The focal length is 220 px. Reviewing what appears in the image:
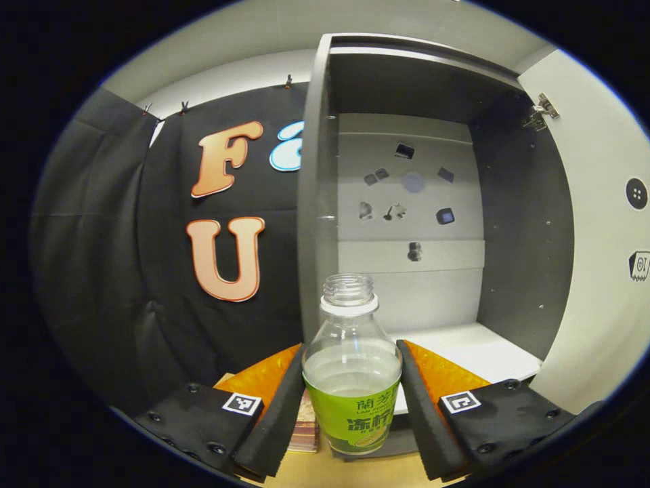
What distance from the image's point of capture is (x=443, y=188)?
18.17 inches

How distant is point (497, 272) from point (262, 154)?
2.743 ft

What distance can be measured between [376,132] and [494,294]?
0.546m

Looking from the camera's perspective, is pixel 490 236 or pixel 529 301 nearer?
pixel 529 301

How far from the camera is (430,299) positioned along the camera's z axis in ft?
1.497

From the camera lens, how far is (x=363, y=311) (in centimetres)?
10.4

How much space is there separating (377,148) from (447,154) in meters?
0.192

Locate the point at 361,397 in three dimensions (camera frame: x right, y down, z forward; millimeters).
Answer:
(16, 90, 84)

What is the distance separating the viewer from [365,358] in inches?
3.77

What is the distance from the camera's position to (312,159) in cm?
18.8

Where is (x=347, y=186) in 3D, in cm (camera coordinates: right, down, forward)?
(5.1, -15.3, 48.9)

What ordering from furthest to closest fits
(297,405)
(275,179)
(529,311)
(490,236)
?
(275,179)
(490,236)
(529,311)
(297,405)

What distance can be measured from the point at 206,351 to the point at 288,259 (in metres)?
0.661

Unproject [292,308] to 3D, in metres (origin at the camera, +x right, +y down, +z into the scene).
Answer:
(-0.112, 0.238, 0.681)

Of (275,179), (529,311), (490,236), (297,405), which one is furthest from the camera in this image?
(275,179)

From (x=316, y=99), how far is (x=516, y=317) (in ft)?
1.760

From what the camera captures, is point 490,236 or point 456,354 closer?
point 456,354

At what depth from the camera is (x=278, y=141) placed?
702mm

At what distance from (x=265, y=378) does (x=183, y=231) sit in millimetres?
864

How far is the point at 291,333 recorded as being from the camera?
2.248 feet

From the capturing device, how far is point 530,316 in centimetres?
24.2

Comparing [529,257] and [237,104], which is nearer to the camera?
[529,257]

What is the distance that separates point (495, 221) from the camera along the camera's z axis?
386mm
